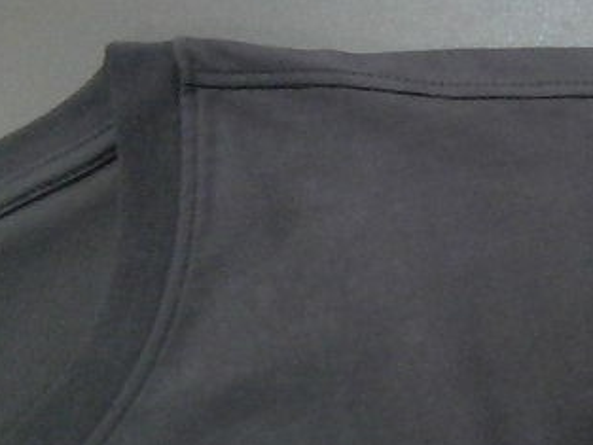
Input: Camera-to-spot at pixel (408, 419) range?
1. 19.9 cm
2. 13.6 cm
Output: 1
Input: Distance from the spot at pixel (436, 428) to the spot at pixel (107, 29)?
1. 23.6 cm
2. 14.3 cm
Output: 2
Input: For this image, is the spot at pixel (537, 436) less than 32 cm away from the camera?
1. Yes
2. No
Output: 1
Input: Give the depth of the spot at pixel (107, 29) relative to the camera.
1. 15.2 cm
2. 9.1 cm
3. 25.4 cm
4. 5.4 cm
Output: 3
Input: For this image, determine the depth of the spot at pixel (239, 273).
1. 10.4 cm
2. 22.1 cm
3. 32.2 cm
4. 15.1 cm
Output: 2
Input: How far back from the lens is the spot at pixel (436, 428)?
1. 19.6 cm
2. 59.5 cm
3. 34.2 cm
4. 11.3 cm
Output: 1
